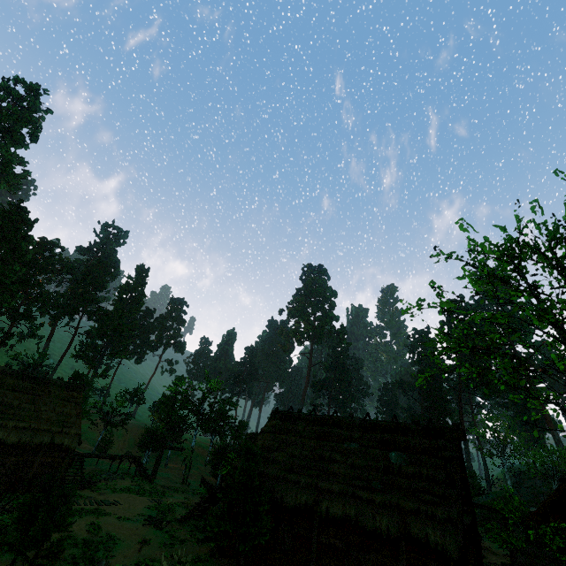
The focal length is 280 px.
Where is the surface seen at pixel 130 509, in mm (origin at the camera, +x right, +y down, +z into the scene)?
(-11127, 16545, 20641)

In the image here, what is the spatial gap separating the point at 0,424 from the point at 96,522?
10.4 m

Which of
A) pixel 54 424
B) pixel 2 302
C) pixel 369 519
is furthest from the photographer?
pixel 2 302

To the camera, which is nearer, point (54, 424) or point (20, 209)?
point (54, 424)

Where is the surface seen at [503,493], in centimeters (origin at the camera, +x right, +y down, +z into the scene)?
(3216, 3074, 4125)

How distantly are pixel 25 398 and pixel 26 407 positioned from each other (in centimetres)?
77

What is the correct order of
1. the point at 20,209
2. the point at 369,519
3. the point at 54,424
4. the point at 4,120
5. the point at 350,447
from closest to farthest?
the point at 369,519, the point at 350,447, the point at 54,424, the point at 20,209, the point at 4,120

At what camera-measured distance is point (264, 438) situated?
19516 mm

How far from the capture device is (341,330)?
256ft

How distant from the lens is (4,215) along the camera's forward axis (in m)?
42.6

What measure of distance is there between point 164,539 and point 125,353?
56996mm

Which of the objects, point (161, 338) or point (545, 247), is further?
point (161, 338)

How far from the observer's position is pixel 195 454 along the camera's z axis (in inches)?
2173

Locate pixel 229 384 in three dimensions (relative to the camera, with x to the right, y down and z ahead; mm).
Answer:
(-13932, 26366, 73688)

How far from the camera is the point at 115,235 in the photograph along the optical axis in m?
73.1

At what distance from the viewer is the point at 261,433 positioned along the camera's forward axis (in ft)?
66.6

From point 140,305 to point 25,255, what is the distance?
948 inches

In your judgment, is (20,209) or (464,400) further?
(464,400)

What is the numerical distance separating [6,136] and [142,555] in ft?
251

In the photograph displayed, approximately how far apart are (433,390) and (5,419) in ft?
236

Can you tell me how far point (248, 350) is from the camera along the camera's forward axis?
253 ft

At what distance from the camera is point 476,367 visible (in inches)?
497

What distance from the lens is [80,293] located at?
5816 cm
